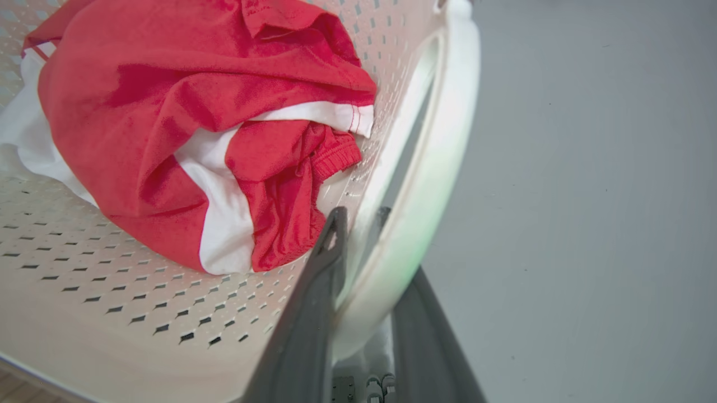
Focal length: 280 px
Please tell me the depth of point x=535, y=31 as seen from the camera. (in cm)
38.9 centimeters.
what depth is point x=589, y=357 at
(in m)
0.339 meters.
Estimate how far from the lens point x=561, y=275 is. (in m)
0.352 meters.
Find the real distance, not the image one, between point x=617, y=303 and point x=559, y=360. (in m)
0.110 meters.
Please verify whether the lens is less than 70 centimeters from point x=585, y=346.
Yes.
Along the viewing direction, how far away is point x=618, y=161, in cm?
36.8 centimeters.
